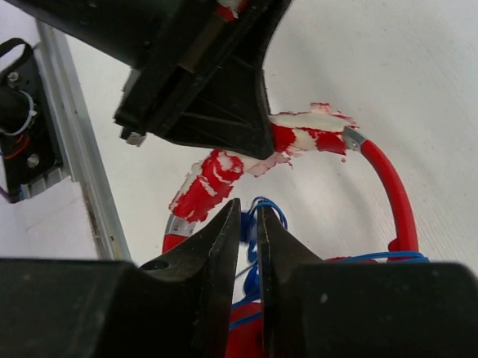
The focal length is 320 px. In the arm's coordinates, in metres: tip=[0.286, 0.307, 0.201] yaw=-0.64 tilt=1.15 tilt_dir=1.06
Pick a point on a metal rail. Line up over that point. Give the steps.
Metal rail: pixel (82, 169)
Where the gripper would land: (305, 231)
Offset right in the image ≈ -0.299 m
Offset up in the image ≈ 0.084 m
Image right, in the arm's axes = (cos(yaw), sin(yaw)) = (cos(-0.64), sin(-0.64)) = (0.802, -0.597)
Image up, in the arm's axes = (-sin(yaw), cos(yaw)) = (0.597, 0.802)
Move = offset right · image right + offset up · image up = -0.299 · (0.802, -0.597) + 0.084 · (0.597, 0.802) = (-0.190, 0.246) m
New position = tip + move = (0.286, 0.307) + (-0.190, 0.246) = (0.096, 0.553) m
Length of the move = √((-0.190)² + 0.246²) = 0.311 m
Already lined up (within 0.02 m)? 0.311 ≥ 0.02, so no
